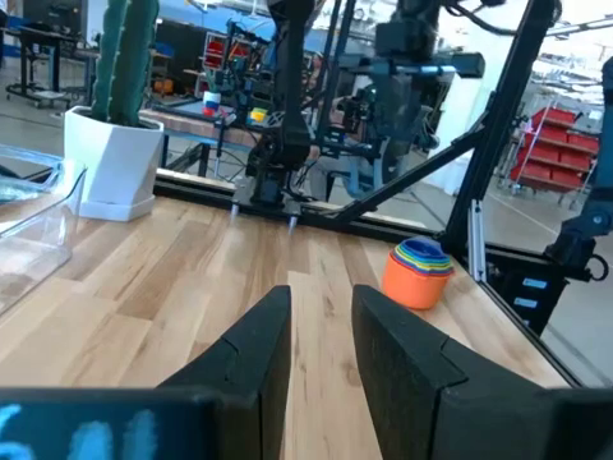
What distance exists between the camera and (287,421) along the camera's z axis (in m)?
0.318

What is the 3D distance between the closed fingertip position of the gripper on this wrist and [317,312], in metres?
0.384

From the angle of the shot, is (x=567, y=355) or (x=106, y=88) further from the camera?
(x=567, y=355)

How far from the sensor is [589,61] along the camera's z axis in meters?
4.576

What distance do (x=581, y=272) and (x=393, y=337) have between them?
92.6 cm

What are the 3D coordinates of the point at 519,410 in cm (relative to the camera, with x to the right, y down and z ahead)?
(2.2, 1.9, 4.3)

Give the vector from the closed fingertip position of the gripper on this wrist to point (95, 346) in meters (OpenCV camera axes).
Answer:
(-0.186, 0.080, 0.234)

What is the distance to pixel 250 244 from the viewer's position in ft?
2.062

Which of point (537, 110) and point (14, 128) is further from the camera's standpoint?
point (537, 110)

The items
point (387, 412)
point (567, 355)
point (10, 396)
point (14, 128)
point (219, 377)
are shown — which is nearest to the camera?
point (10, 396)

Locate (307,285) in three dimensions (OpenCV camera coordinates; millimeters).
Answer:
(0, 73, 545)

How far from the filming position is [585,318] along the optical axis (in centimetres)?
302.1

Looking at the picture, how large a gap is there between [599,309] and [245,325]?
3930 mm

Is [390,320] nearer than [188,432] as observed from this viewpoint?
No

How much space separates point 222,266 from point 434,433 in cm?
49.8

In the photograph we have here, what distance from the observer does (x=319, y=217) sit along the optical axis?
77.3cm

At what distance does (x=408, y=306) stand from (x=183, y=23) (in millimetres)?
5098

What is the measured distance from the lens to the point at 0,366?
300mm

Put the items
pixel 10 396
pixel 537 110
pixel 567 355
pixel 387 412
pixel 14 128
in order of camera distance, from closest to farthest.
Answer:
pixel 10 396 < pixel 387 412 < pixel 567 355 < pixel 14 128 < pixel 537 110

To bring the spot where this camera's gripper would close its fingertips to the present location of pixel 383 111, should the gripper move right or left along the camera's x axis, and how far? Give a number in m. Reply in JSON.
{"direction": "right", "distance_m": 0.098}

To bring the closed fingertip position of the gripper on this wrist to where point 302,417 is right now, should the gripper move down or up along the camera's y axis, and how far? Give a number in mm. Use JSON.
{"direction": "down", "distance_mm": 128}

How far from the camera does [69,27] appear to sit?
4.574 m

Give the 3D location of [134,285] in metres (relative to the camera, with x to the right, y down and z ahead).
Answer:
(-0.191, 0.062, 0.449)

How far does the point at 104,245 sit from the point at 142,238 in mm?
59

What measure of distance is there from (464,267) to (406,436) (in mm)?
733

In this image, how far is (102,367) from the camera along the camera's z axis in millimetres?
324

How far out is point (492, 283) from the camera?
0.821m
